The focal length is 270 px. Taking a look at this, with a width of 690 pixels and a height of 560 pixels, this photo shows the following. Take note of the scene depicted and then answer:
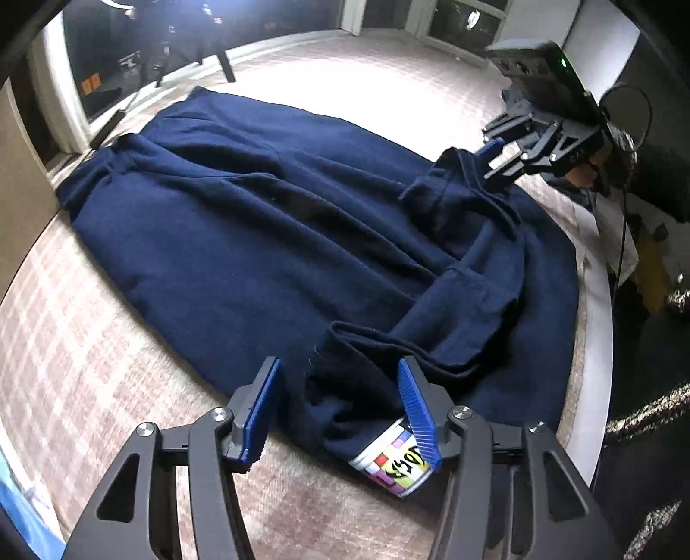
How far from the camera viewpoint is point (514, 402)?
0.397 feet

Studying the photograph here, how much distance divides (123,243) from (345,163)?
0.639ft

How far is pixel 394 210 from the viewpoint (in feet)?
0.639

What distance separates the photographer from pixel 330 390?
0.398 feet

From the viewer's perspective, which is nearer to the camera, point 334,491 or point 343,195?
point 334,491

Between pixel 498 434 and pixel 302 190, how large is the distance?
0.185 meters

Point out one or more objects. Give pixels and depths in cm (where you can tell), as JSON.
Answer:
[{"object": "navy blue garment", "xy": [276, 241], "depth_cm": 15.7}, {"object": "pink plaid cover", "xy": [85, 367]}, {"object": "colourful label", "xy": [396, 465], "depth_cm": 10.1}]

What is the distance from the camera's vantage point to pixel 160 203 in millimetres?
165

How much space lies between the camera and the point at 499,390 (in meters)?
0.126

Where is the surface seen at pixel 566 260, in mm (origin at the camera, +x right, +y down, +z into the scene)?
(204, -28, 177)

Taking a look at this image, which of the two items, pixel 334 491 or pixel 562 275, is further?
pixel 562 275

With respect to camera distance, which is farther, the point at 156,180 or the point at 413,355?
the point at 156,180

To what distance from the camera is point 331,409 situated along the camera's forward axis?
0.118 m

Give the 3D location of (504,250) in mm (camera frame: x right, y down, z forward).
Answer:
(131, -32, 184)

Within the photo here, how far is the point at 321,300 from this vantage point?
0.516 ft

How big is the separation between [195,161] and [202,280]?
0.408ft

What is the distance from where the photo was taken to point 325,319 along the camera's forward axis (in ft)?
0.499
